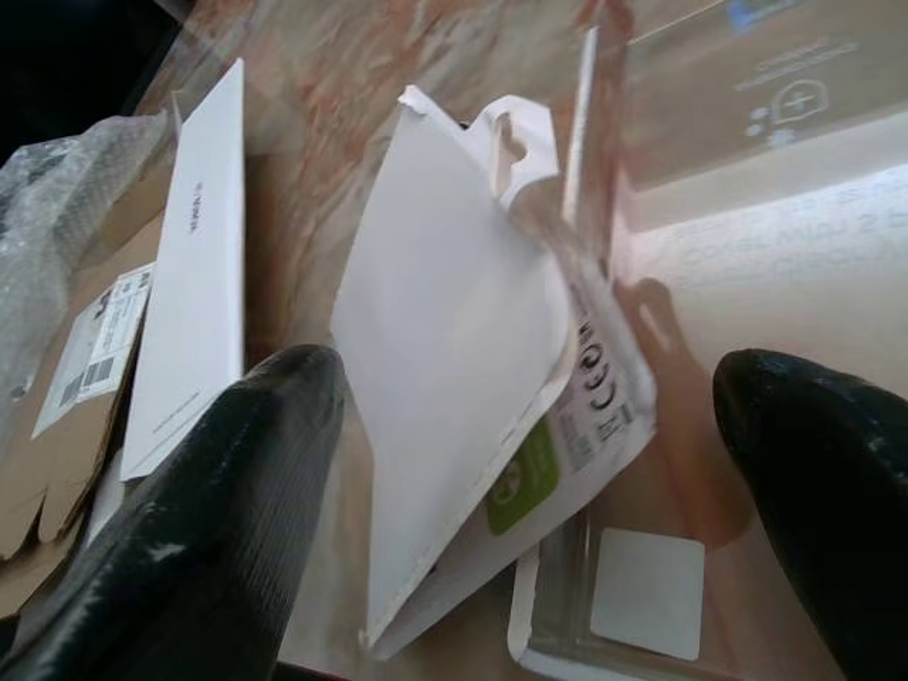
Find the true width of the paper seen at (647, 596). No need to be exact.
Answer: 20 millimetres
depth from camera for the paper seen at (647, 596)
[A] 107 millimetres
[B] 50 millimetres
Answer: A
